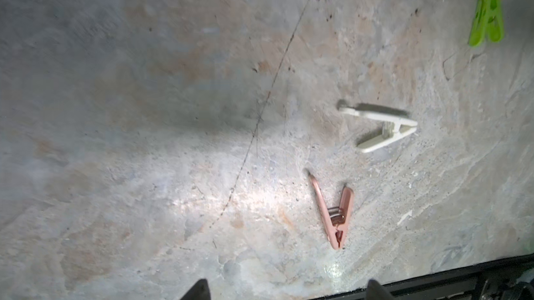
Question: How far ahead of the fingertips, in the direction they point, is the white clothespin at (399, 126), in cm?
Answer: roughly 13.5 cm

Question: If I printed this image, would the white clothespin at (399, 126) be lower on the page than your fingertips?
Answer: no

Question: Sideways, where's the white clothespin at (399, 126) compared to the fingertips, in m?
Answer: right 0.105 m

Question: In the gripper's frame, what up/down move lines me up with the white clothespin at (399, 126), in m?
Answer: up 0.025 m

